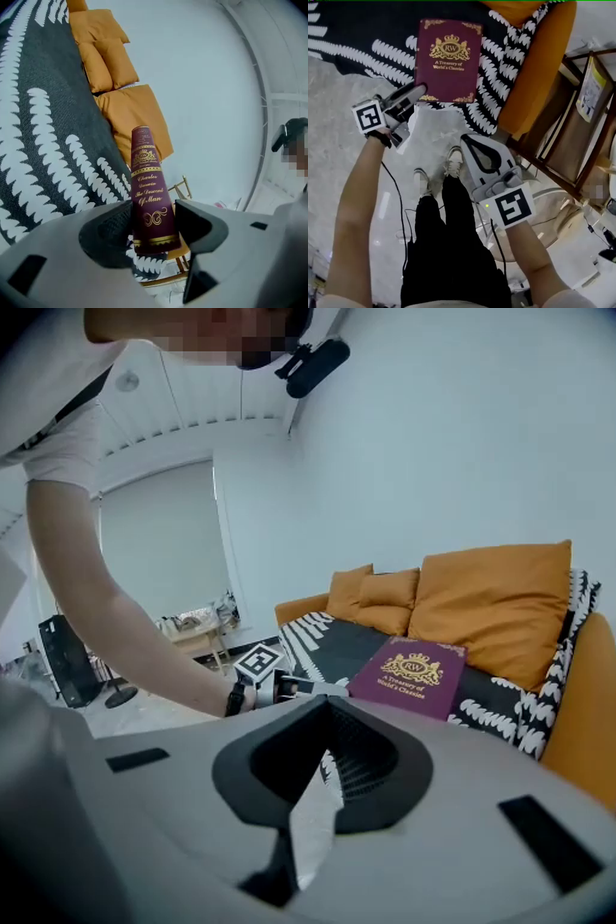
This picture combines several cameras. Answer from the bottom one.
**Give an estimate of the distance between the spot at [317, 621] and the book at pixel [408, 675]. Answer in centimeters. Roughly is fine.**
Approximately 111 cm.

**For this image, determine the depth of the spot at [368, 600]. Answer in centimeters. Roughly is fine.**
I'd estimate 103 cm.

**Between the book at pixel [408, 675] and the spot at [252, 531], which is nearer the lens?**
Closer: the book at pixel [408, 675]

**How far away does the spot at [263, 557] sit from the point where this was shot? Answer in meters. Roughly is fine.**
2.47 m, roughly.

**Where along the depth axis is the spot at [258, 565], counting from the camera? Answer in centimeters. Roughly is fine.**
Approximately 249 cm.

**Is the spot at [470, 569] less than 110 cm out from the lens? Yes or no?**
yes

